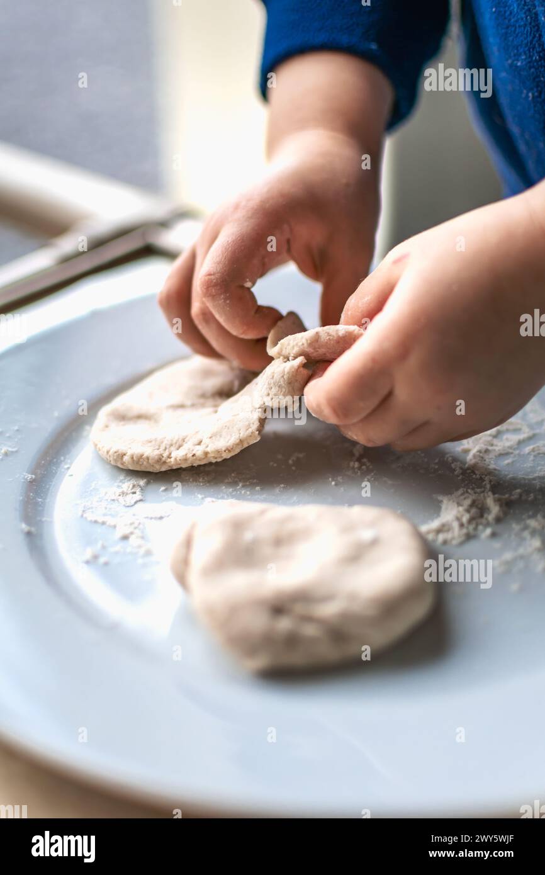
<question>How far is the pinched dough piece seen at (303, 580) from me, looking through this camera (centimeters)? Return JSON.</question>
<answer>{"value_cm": 35.2}</answer>
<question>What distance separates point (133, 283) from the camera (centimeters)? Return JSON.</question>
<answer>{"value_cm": 53.1}</answer>
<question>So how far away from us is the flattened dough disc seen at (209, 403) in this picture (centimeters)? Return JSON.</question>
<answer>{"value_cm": 44.5}</answer>
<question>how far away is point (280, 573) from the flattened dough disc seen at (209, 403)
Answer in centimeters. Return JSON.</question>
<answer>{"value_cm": 10.3}</answer>
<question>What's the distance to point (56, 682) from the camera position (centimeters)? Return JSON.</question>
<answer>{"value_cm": 34.0}</answer>
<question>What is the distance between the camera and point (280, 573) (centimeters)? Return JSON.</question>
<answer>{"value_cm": 35.8}</answer>
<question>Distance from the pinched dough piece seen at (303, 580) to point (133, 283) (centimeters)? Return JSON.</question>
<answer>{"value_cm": 21.7}</answer>
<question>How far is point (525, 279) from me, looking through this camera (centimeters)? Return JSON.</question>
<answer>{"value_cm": 36.7}</answer>
